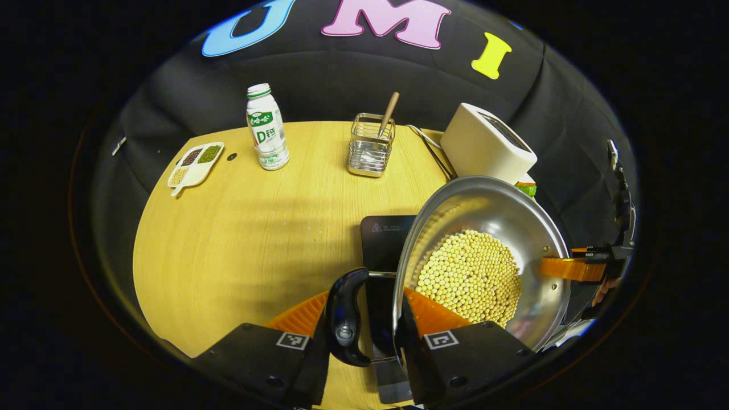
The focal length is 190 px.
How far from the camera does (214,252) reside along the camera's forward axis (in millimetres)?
219

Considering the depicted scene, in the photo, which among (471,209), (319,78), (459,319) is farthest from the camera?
(319,78)

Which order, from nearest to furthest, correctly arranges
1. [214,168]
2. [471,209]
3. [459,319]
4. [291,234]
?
[459,319], [471,209], [291,234], [214,168]

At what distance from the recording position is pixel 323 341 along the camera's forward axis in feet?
0.21

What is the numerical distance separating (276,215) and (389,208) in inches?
7.54

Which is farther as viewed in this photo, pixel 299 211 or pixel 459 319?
pixel 299 211

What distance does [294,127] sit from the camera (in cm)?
44.7

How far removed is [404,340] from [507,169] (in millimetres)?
344

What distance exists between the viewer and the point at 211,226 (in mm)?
244

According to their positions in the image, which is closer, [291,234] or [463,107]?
[291,234]

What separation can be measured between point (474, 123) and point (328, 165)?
0.33 meters

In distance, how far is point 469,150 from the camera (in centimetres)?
32.7

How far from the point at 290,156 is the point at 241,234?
21.8 cm

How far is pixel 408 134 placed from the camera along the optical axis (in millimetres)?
476

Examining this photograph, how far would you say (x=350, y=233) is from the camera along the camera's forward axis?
10.74 inches

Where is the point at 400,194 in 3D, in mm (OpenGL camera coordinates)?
(67, 30, -332)

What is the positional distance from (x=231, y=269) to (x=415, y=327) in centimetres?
26.9

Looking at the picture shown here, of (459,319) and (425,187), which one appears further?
(425,187)

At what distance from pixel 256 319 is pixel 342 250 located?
17.7 centimetres

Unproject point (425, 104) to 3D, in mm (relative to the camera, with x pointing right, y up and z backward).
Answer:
(205, 395, -492)

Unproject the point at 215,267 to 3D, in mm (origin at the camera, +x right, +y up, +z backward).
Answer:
(-238, -107, -204)

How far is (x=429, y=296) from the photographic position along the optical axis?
6.23 inches

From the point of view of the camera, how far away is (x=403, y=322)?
85 millimetres
